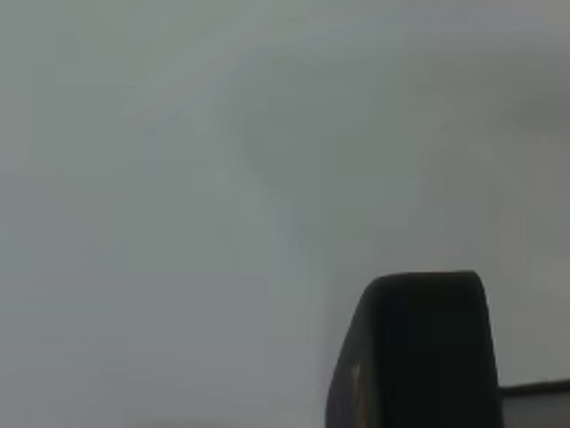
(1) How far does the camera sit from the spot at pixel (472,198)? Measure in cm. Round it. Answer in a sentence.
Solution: It's about 33 cm away.
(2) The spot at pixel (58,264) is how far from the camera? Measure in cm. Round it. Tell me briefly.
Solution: Somewhere near 31 cm.
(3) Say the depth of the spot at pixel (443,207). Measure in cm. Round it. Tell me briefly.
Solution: Looks like 32 cm.
